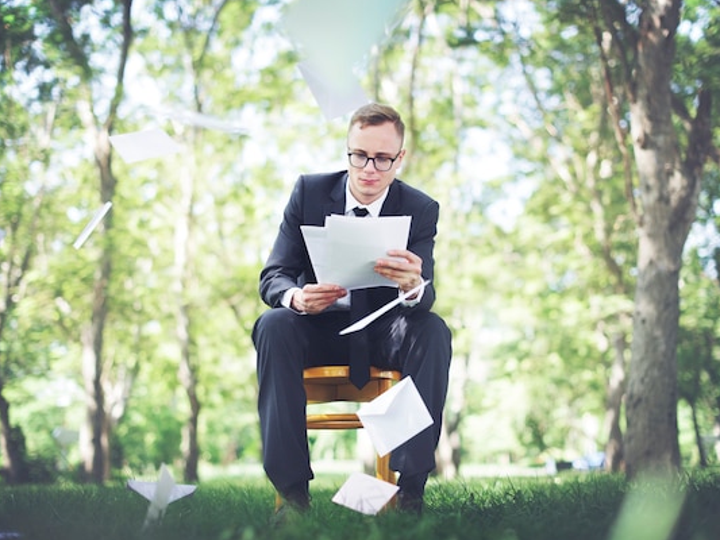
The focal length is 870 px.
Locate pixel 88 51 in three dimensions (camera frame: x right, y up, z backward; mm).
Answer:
(-3015, 2423, -9626)

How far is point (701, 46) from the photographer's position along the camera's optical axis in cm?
800

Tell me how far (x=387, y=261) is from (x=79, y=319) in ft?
52.9

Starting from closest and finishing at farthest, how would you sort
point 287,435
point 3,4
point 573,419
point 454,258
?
point 287,435
point 3,4
point 454,258
point 573,419

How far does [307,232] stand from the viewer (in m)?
2.91

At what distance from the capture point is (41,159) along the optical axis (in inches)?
478

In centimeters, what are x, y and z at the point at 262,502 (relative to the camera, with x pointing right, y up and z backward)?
(-40, -96, -358)

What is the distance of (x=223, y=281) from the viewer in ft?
52.8

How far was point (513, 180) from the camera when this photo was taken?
16.3m

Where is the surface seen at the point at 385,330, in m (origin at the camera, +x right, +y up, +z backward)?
(0.10, -0.23, -3.24)

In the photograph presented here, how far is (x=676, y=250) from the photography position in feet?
21.6

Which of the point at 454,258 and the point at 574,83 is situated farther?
the point at 454,258

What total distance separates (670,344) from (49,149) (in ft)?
31.5

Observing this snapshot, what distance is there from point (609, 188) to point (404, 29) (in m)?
4.06

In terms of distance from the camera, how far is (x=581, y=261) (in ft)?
43.1

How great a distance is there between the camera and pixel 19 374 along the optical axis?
58.2 feet

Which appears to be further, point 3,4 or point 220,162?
point 220,162

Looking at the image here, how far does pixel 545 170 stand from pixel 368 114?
11.9 m

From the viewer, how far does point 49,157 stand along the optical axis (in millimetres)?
12950

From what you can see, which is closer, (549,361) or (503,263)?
(503,263)

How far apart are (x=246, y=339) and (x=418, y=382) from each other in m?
16.4

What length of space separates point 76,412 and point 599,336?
2745cm

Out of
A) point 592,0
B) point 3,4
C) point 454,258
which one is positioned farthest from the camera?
point 454,258
